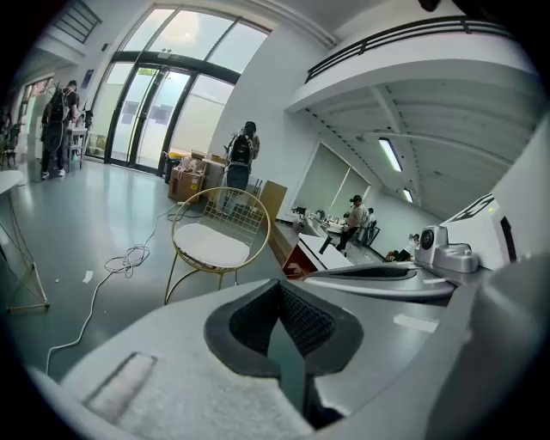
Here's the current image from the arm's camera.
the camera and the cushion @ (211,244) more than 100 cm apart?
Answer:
no
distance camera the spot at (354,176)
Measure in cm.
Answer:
407.2 cm.
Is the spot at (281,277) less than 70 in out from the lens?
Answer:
yes
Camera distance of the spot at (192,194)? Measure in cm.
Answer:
I'd estimate 182.6 cm.
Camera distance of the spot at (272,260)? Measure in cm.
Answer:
About 145.9 cm from the camera.
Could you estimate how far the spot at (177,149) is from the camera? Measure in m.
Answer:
It's roughly 2.177 m from the lens.
